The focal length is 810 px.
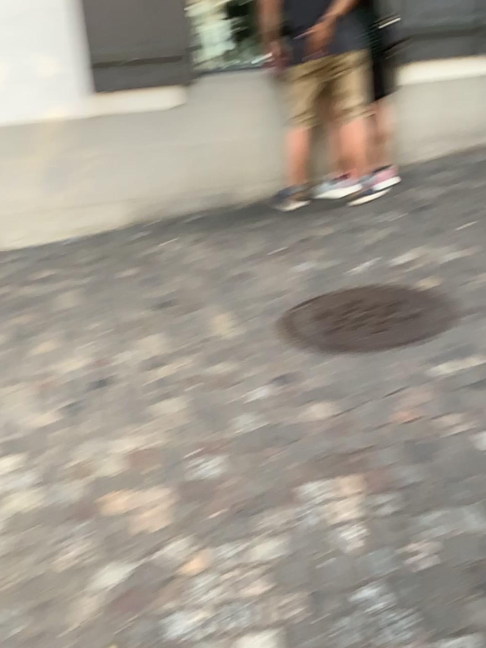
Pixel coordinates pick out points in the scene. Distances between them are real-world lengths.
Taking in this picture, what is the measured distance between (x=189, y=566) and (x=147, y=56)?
3586mm

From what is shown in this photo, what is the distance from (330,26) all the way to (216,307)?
200 cm

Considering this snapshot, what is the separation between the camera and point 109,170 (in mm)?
5018

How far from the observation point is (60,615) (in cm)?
188

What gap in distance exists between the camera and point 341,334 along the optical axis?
3228mm

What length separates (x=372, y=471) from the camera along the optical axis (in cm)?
233

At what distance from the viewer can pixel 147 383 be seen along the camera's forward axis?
300 centimetres

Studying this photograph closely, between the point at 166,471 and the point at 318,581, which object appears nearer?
the point at 318,581

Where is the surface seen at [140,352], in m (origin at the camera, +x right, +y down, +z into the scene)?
(-0.41, 0.12, 3.25)

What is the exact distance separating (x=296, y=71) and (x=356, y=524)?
3290mm

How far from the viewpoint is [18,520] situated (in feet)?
7.40

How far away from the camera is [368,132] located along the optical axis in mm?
4932

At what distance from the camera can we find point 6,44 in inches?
183

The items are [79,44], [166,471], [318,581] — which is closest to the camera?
[318,581]

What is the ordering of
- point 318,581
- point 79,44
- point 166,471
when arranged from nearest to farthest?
1. point 318,581
2. point 166,471
3. point 79,44

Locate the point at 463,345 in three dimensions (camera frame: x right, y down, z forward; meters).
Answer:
(0.81, 0.08, 2.99)

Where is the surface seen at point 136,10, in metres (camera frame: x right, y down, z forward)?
(-0.60, -1.76, 4.76)

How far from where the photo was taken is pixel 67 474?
246 centimetres

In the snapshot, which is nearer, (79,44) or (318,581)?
(318,581)

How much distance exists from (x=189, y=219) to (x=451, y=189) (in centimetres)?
160

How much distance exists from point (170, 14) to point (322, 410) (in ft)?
10.1

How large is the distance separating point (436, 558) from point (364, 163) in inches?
134
